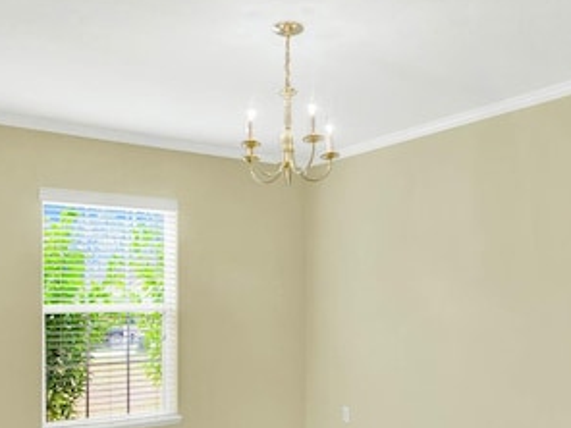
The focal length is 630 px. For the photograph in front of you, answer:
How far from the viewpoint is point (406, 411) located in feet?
14.1

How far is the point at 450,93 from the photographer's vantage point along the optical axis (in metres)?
3.64

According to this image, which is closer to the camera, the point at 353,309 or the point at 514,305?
the point at 514,305

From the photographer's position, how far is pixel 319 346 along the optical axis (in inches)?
205

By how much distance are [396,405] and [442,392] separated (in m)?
0.48

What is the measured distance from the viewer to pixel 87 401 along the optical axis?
4.43 meters

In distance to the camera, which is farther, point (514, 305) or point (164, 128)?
point (164, 128)

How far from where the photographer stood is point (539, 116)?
11.8 ft

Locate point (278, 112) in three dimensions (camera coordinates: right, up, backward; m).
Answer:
(-0.03, 0.62, -4.07)

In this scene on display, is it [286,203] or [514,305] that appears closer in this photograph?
[514,305]

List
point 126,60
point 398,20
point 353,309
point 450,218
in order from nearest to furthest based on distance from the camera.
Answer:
point 398,20, point 126,60, point 450,218, point 353,309

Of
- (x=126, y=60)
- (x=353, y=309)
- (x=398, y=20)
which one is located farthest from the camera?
(x=353, y=309)

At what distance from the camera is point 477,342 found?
3810mm

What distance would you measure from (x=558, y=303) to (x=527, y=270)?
273 mm

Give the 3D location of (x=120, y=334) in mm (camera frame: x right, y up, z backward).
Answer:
(-1210, -901, -4619)

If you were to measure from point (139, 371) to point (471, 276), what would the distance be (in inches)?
99.5

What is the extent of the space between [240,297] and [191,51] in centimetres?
247

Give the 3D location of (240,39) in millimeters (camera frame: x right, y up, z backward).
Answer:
(-194, 758, -2917)

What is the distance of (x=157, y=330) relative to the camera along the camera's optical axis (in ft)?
15.7

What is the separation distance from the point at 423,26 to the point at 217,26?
0.87 m

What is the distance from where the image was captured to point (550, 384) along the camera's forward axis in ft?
11.0

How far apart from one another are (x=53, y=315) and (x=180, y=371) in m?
1.02

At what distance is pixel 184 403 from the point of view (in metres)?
4.72
